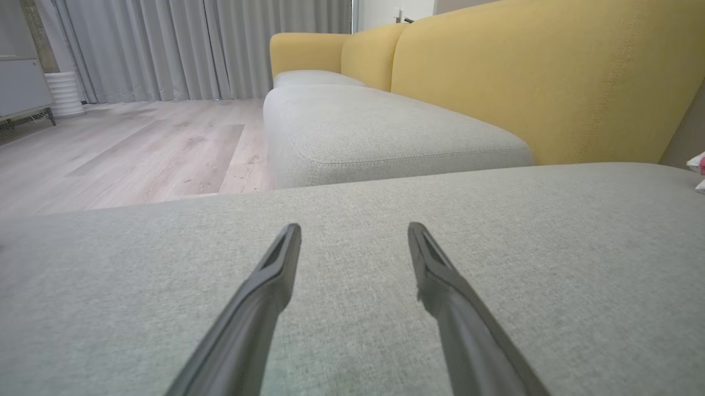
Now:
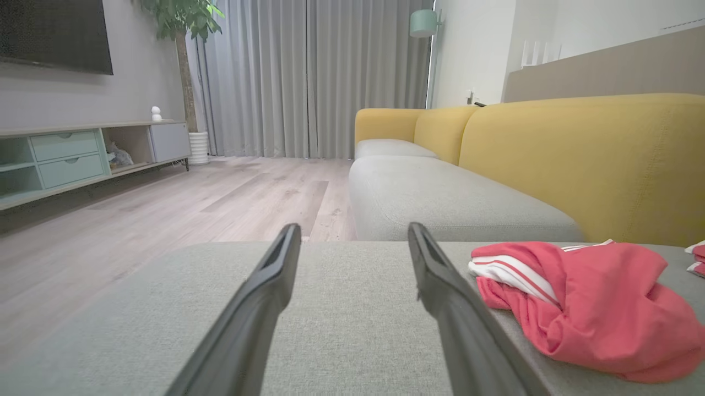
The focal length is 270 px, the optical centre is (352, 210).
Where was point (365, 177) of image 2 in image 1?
[278, 108]
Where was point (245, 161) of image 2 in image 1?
[135, 108]
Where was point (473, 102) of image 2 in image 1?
[403, 20]
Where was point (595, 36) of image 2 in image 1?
out of view
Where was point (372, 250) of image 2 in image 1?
[254, 206]
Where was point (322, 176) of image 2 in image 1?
[236, 119]
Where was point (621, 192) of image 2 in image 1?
[579, 103]
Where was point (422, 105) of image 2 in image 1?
[347, 30]
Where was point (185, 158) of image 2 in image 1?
[46, 109]
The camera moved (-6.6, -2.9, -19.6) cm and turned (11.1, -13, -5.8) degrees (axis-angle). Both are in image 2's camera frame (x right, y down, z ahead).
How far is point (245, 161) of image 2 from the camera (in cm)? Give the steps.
In image 1: (135, 108)
Lens distortion: too large to triangulate
Depth by eye ~ 333.3 cm
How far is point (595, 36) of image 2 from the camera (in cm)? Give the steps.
In image 1: out of view, so can't triangulate
Depth by eye ~ 133.5 cm
